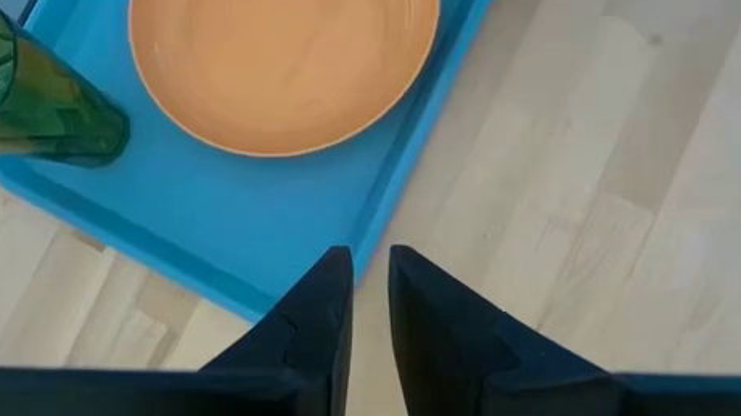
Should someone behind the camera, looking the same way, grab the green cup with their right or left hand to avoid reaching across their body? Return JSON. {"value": "left"}
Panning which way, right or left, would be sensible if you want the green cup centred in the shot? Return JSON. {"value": "left"}
